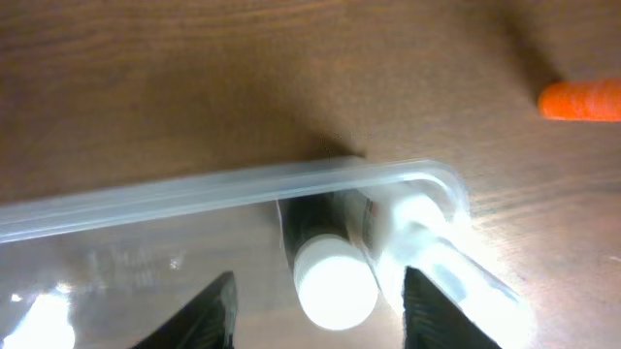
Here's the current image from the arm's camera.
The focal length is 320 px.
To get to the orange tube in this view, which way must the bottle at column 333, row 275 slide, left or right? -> right
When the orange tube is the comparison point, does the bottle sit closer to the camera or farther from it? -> closer
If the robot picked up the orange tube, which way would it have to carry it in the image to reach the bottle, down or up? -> down
